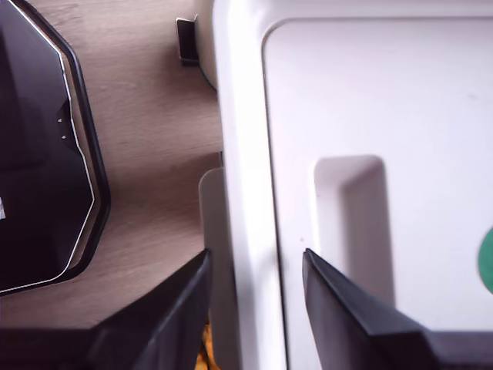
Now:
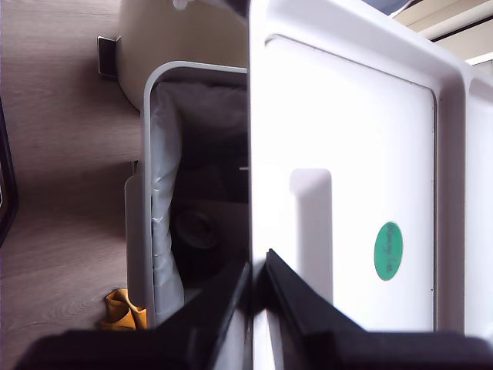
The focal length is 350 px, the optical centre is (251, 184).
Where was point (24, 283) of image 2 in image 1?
[122, 280]
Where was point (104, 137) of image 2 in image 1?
[189, 128]
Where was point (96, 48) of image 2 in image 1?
[175, 32]
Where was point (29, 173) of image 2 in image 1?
[120, 170]
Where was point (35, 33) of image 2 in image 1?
[115, 24]
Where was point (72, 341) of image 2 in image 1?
on the gripper
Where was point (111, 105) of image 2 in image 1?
[194, 92]
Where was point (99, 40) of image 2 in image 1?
[178, 22]
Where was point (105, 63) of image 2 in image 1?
[186, 47]
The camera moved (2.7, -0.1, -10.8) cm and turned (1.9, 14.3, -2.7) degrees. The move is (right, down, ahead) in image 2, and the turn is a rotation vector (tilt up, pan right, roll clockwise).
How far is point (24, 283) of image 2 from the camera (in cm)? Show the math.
Same point in image 1: (122, 280)
Lens distortion: small
Corrected for the turn = (122, 280) rotated by (-1.9, -14.3, 2.7) degrees = (2, 298)
Parallax in x = 2 - 24 = -22 px
Pixels from centre = 2 - 251 = -249 px
Depth = (focal length · move right - pixels from centre · move ahead) / parallax = (350 · 2.7 - (-249) · (-10.8)) / (-22) = (945 - 2689.2) / (-22) = -1744.2 / (-22) = 79.3 cm
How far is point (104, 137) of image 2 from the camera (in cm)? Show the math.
Same point in image 1: (189, 128)
Lens distortion: small
Corrected for the turn = (189, 128) rotated by (-1.9, -14.3, 2.7) degrees = (96, 131)
Parallax in x = 96 - 104 = -8 px, too small to triangulate
Estimated depth ≈ 85.0 cm
